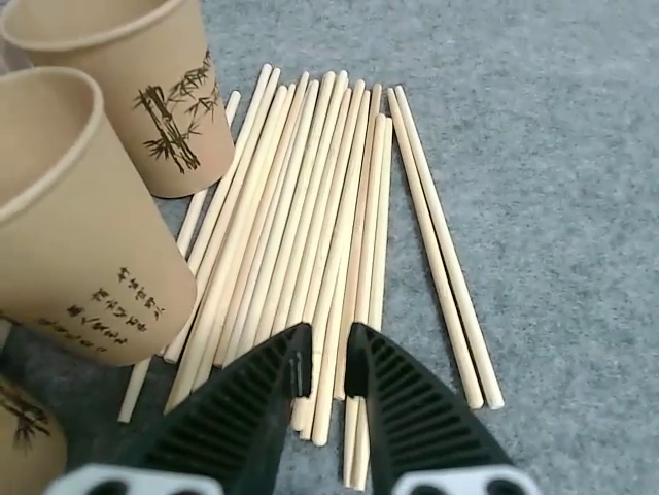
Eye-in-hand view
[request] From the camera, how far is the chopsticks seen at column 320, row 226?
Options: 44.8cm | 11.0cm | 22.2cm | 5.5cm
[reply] 22.2cm
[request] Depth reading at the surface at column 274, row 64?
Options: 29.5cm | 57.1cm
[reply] 29.5cm
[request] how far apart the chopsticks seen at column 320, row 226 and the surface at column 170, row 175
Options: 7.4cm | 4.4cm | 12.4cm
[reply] 7.4cm
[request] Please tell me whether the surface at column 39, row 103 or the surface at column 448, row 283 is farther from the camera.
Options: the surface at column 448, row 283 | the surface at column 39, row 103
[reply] the surface at column 448, row 283
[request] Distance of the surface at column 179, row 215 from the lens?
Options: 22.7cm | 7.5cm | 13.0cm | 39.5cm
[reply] 22.7cm
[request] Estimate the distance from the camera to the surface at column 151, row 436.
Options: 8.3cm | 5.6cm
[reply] 8.3cm
